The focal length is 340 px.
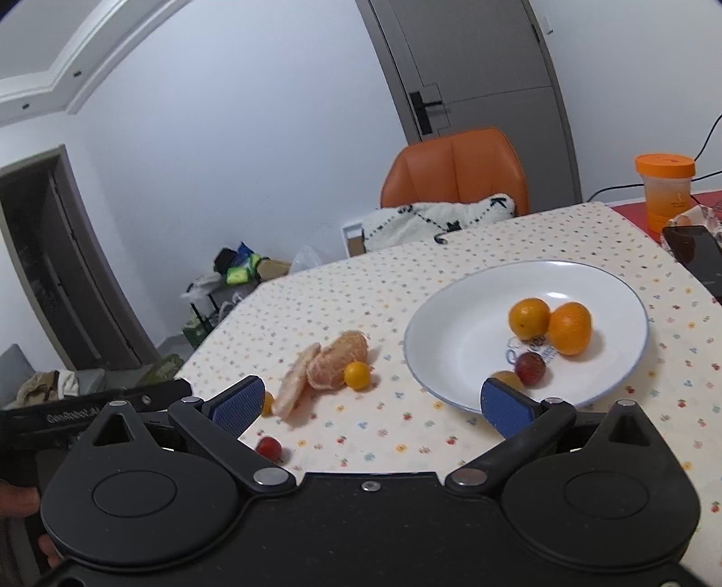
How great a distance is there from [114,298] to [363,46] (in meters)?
2.50

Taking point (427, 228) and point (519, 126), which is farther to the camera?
point (519, 126)

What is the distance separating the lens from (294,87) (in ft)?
5.10

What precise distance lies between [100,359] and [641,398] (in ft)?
12.43

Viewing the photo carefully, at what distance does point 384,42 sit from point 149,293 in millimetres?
2472

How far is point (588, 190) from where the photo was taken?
1.38m

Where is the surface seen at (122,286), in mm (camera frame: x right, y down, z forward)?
(-1931, -61, 2245)

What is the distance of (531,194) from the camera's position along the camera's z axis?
1.58m

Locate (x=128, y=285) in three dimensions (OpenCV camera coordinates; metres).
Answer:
(-1.907, -0.069, 2.300)

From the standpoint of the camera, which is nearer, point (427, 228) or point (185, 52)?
point (427, 228)

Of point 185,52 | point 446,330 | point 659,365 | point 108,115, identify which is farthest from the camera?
point 108,115

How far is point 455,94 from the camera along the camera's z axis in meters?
1.43

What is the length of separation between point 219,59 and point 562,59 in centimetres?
183.8

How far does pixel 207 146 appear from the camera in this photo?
1.78 meters

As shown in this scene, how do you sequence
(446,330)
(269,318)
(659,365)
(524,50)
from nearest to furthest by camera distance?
(659,365) → (446,330) → (269,318) → (524,50)

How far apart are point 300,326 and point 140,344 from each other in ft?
8.59

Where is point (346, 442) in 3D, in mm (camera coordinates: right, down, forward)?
(-12, 116, 247)

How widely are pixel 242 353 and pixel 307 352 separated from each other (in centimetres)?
16.2

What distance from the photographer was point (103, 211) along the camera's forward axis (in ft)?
6.91

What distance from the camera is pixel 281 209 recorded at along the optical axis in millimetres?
1893

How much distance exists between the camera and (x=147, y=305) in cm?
244.6

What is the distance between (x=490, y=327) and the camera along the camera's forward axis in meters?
0.30

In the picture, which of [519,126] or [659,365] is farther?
[519,126]
